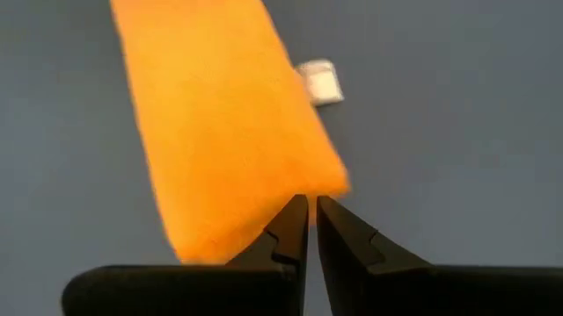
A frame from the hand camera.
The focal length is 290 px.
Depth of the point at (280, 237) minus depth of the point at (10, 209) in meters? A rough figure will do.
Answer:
Roughly -0.09 m.
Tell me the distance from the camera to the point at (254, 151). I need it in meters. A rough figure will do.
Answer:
The depth is 0.11 m.
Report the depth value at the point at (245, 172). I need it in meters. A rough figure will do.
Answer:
Depth: 0.11 m.
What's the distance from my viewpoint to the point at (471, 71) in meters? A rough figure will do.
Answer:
About 0.14 m.
